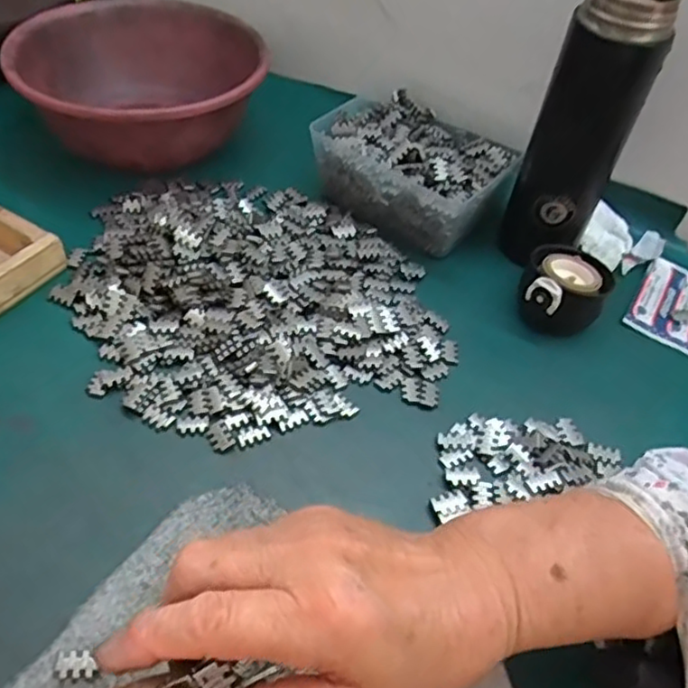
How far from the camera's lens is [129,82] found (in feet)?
2.131

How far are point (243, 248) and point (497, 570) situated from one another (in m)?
0.319

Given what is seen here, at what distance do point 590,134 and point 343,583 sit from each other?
1.256 feet

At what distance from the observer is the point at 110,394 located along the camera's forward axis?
424 mm

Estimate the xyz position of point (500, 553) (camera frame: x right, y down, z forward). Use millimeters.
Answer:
(64, 86, 272)

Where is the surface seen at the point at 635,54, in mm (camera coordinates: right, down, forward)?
(180, -179, 412)

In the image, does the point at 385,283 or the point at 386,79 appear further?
the point at 386,79

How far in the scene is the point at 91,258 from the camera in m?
0.501

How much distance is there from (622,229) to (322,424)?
1.068 feet

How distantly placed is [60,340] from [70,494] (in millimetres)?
121

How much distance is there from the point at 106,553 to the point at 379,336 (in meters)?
0.224

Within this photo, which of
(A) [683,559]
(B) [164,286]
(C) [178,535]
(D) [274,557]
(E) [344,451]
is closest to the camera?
(D) [274,557]

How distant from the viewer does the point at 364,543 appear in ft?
0.840

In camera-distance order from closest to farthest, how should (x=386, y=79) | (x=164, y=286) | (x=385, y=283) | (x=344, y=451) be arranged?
1. (x=344, y=451)
2. (x=164, y=286)
3. (x=385, y=283)
4. (x=386, y=79)

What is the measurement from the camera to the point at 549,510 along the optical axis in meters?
0.287

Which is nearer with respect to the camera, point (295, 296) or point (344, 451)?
point (344, 451)

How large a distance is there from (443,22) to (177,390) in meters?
0.399

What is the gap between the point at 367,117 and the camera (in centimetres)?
58.2

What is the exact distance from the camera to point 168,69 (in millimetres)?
663

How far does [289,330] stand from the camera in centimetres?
46.3

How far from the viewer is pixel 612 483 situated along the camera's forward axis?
302 mm

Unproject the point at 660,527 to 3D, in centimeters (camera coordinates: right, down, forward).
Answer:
(13.0, 7.6, 27.4)

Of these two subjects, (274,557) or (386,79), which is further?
(386,79)
